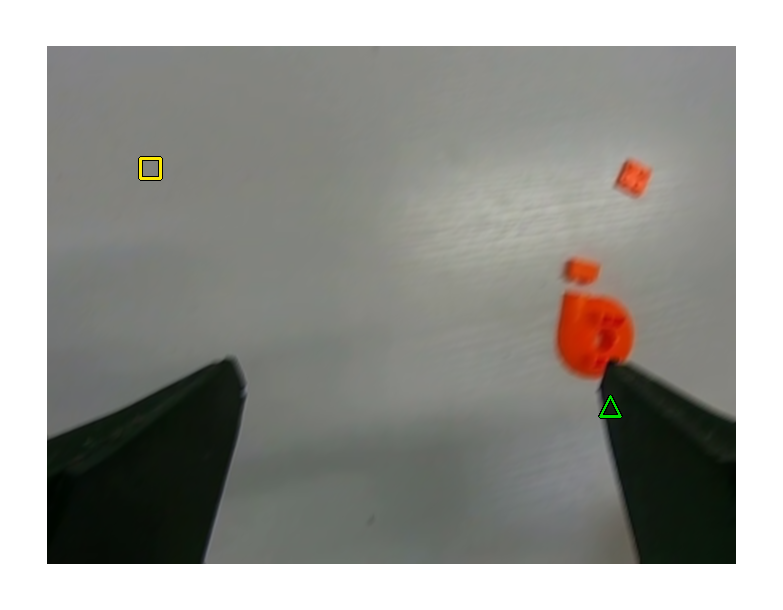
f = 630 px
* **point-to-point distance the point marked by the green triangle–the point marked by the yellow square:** 0.267 metres.
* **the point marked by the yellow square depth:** 0.324 metres.
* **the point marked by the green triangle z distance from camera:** 0.139 metres.
